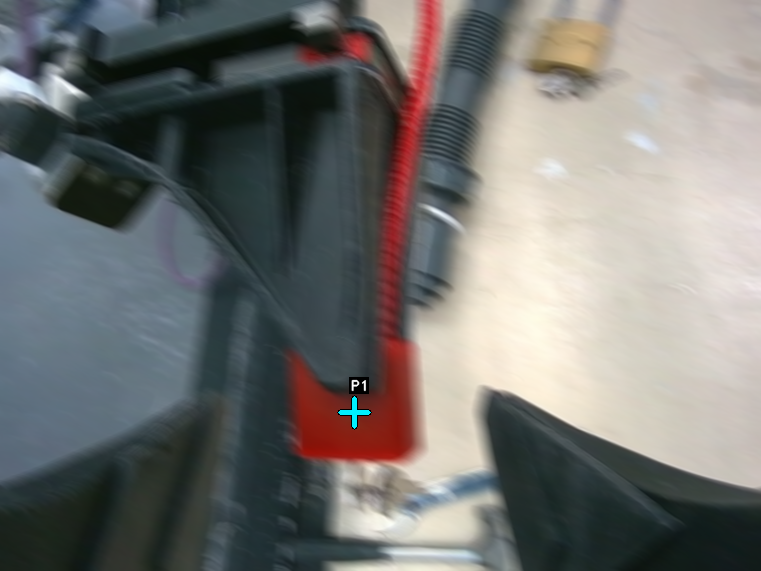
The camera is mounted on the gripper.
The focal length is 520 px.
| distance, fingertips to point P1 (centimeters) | 1.5 |
